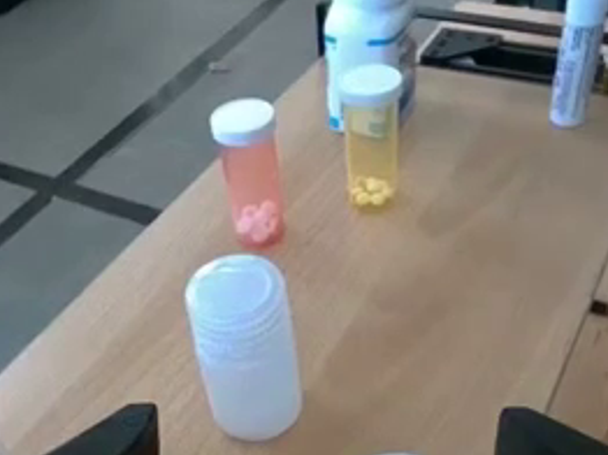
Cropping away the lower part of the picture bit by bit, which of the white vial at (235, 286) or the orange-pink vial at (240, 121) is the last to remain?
the orange-pink vial

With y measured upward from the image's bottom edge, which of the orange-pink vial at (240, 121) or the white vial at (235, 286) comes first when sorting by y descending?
the orange-pink vial

